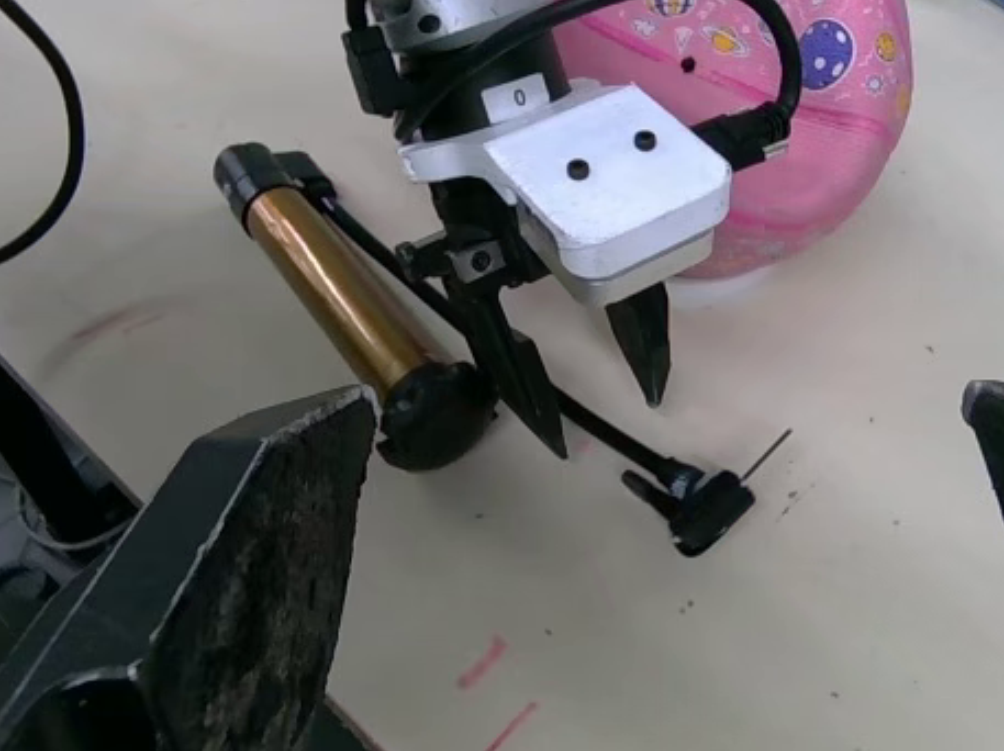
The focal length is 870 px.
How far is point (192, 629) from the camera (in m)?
0.060
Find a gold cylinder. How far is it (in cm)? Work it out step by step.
Position in the image: (365, 321)
Opposite edges: (307, 308), (364, 263)
Span in the image = √((364 − 307)² + (308 − 263)²) = 73 px
Actual span ≈ 2.8 cm
Depth = focal length × actual span ÷ span in the image = 870 × 2.8 ÷ 73 = 33.4 cm
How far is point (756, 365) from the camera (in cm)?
35.9
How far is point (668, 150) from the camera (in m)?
0.222
